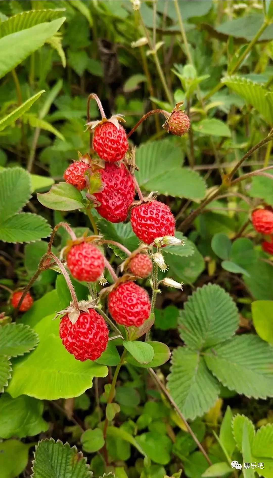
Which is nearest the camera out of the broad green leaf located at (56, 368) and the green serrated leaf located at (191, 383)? The broad green leaf.
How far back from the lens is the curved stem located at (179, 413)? 19.5cm.
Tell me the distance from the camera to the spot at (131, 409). 21.3cm.
